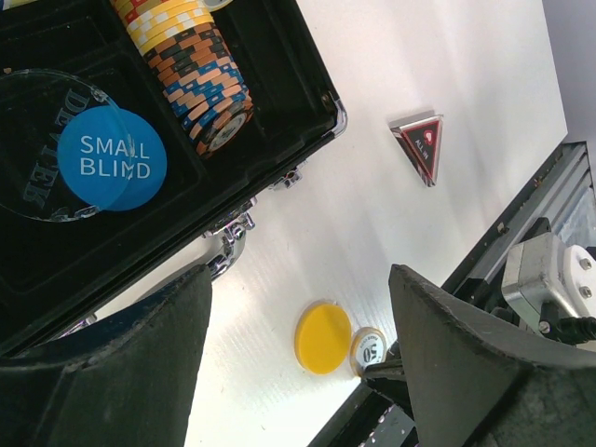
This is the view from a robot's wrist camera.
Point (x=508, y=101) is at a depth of 47.4 cm.
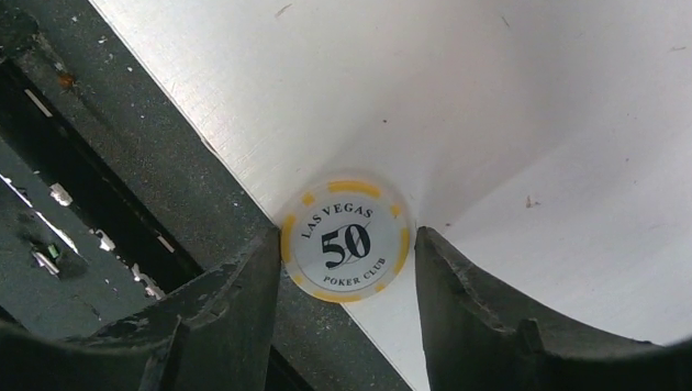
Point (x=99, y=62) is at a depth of 14.2 cm.
